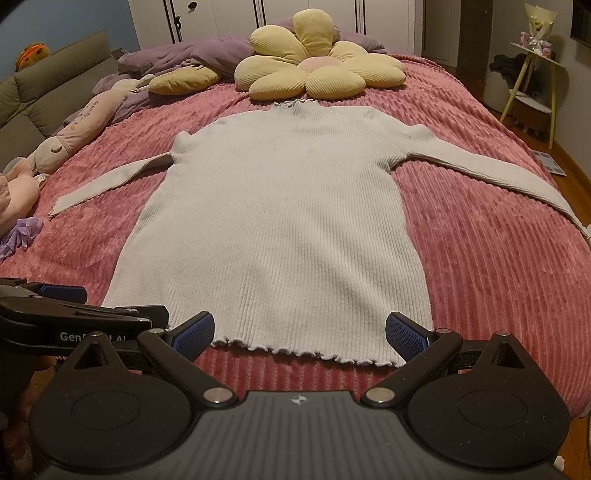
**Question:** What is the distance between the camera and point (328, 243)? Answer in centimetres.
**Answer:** Its depth is about 29.7 centimetres.

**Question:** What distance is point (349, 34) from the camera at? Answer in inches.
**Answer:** It's about 39.3 inches away.

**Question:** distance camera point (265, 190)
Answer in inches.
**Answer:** It's roughly 14.7 inches from the lens.

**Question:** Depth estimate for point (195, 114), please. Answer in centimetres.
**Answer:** Roughly 67.1 centimetres.

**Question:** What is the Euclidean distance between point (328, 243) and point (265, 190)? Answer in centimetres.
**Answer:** About 13.3 centimetres apart.

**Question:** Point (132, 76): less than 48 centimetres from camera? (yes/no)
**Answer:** no

